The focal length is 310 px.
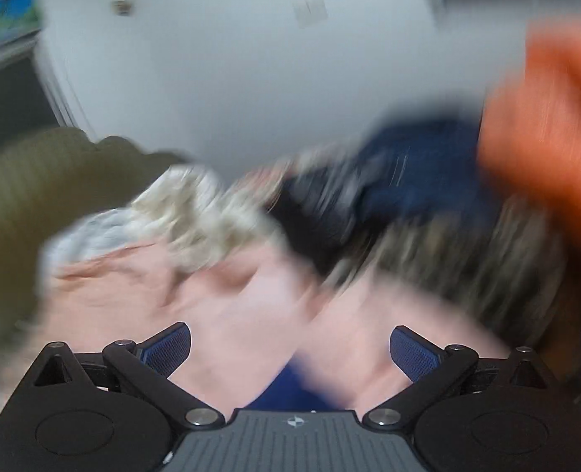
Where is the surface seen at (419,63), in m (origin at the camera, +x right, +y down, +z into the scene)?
(0.602, -0.824, 1.217)

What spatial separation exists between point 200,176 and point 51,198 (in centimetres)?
120.3

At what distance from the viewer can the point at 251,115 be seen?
1.773 metres

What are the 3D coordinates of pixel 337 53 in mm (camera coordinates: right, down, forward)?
(230, -919, 1357)

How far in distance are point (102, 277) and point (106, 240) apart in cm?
8.5

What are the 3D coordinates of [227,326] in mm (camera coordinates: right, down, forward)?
(-55, 78, 256)

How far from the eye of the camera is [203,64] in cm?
168.2

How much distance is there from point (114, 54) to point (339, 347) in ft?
7.333

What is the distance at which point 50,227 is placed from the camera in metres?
1.207

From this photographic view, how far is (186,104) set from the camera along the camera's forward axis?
1.900 metres

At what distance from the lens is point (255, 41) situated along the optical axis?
1483mm

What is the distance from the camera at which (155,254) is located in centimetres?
44.7

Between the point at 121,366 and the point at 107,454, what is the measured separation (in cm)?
3.5

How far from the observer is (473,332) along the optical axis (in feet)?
0.565

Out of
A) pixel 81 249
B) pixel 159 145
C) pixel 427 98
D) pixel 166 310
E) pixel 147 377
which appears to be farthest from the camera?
pixel 159 145

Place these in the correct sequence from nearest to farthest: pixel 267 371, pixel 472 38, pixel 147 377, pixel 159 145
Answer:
pixel 147 377
pixel 267 371
pixel 472 38
pixel 159 145

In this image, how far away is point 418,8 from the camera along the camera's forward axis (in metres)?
1.055

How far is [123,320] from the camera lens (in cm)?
40.8

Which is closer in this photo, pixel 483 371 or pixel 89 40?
pixel 483 371

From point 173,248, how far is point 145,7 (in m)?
2.119

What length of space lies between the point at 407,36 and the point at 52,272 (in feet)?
5.261

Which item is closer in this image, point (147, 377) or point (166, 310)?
point (147, 377)

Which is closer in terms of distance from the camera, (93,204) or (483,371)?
(483,371)
